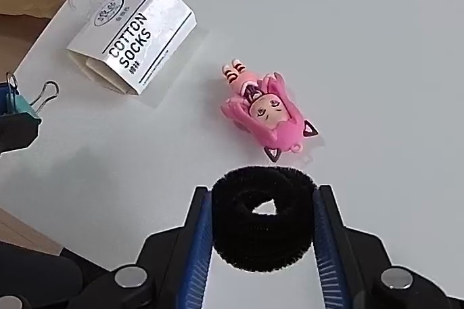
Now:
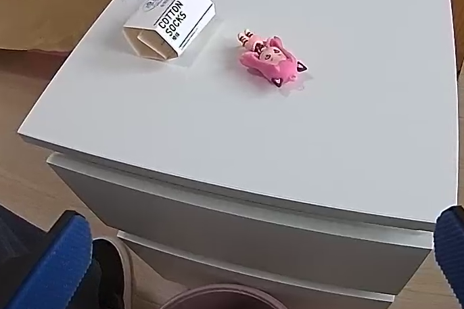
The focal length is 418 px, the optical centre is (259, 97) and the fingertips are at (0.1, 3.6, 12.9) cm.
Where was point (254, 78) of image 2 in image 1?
[243, 136]
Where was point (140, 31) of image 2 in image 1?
[87, 58]
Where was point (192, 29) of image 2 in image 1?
[158, 55]
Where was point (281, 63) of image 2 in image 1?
[280, 127]
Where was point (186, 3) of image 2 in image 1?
[152, 16]
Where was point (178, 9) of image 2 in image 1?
[139, 26]
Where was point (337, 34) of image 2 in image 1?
[368, 69]
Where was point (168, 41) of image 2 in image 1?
[123, 75]
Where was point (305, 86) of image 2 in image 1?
[313, 157]
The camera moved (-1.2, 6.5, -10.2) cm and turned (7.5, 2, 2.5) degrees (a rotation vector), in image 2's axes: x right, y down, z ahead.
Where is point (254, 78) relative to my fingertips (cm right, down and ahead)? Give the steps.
In image 1: (243, 136)
Lens distortion: small
Without the rotation = (243, 136) rotated by (-7.5, -2, -2.5) degrees = (231, 193)
Parallax in y = 193 − 78 = 115 px
Pixels from centre = 193 − 97 = 96 px
Depth = (focal length × move down − pixels from centre × move ahead) / parallax = (418 × 6.5 − 96 × (-10.2)) / 115 = (2717 − (-979.2)) / 115 = 3696.2 / 115 = 32.1 cm
Right of the camera = (x − centre x) × depth / focal length = (254 − 259) × 32.1 / 418 = -0.4 cm
Down from the camera = (y − centre y) × depth / focal length = (78 − 97) × 32.1 / 418 = -1.5 cm
Offset = (right, down, depth) − fingertips = (-0.4, -1.5, 32.1) − (0.1, 3.6, 12.9) = (-0.5, -5.1, 19.2) cm
If I closed now, would that point be between the fingertips? no
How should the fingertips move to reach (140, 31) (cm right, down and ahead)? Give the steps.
In image 1: (87, 58)
Lens distortion: significant, but it mostly cancels in the depth
Without the rotation = (87, 58) rotated by (-7.5, -2, -2.5) degrees = (70, 121)
Parallax in y = 121 − 31 = 90 px
Pixels from centre = 121 − 97 = 24 px
Depth = (focal length × move down − pixels from centre × move ahead) / parallax = (418 × 6.5 − 24 × (-10.2)) / 90 = (2717 − (-244.8)) / 90 = 2961.8 / 90 = 32.9 cm
Right of the camera ≈ -9.7 cm
Down from the camera ≈ -5.4 cm
Offset = (right, down, depth) − fingertips = (-9.7, -5.4, 32.9) − (0.1, 3.6, 12.9) = (-9.8, -9.0, 20.0) cm
If I closed now, would that point be between the fingertips? no
